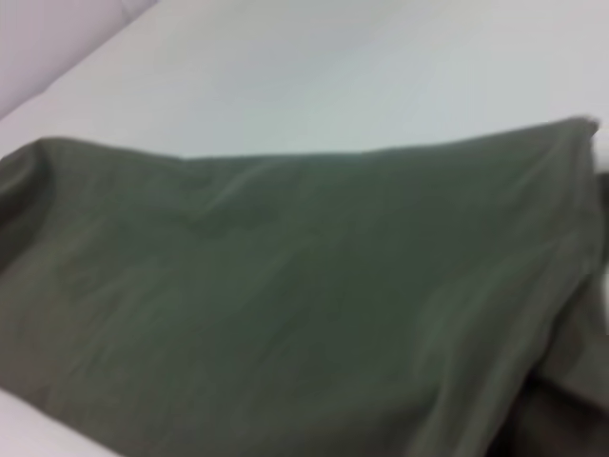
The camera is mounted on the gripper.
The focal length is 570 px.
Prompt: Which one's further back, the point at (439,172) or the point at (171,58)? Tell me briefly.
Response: Looks like the point at (171,58).

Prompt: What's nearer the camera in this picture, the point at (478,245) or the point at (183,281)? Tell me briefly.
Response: The point at (478,245), by the look of it.

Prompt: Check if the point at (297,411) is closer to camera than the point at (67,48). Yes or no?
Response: Yes.

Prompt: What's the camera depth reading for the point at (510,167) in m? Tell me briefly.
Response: About 0.339 m.

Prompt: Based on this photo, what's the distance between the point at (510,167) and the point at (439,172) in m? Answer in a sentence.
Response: That's roughly 0.042 m.

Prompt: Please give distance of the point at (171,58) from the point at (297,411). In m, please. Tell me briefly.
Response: ~0.633 m

